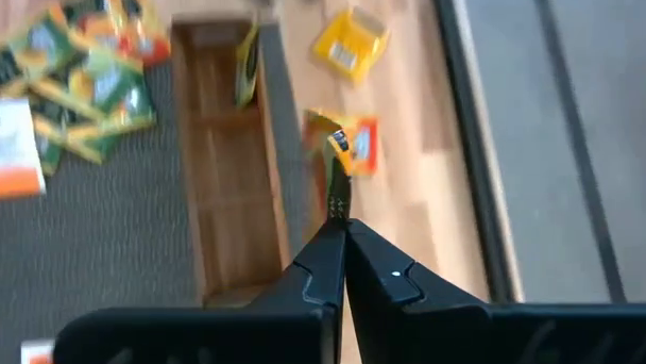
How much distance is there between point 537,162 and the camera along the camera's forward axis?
142.4 cm

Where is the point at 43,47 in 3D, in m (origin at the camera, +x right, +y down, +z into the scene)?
(-0.257, -0.124, 0.310)

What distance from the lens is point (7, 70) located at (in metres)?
0.30

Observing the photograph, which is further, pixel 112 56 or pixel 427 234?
pixel 427 234

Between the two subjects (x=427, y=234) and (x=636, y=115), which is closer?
(x=427, y=234)

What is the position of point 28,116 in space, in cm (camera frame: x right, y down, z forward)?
(-26.1, -5.8, 29.9)

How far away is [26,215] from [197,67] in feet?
0.67

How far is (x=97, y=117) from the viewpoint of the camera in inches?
12.25

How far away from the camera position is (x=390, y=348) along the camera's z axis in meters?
0.07

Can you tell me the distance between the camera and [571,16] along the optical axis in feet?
5.10

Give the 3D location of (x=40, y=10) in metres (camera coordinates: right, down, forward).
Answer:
(-0.271, -0.165, 0.324)

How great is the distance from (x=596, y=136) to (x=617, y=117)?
0.503 ft

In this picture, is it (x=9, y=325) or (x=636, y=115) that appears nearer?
(x=9, y=325)

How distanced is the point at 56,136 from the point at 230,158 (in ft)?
0.51

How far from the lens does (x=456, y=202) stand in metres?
0.39

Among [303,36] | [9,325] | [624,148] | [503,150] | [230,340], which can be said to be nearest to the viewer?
[230,340]

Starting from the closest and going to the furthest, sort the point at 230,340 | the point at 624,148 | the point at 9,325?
1. the point at 230,340
2. the point at 9,325
3. the point at 624,148

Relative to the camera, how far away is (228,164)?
34.1cm

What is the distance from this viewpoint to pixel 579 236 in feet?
4.65

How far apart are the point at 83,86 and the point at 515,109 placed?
5.018 ft

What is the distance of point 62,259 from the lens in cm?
30.2

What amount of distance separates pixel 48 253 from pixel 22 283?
0.099 ft

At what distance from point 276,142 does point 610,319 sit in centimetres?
33.4
